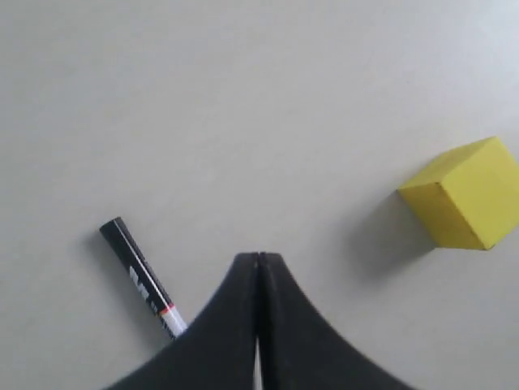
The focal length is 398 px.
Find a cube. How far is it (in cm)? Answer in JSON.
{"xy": [466, 196], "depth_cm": 28.1}
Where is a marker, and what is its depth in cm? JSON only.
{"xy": [142, 280], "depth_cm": 28.5}
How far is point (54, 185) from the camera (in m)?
0.295
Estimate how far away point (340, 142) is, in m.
0.335
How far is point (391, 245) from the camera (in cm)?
33.1
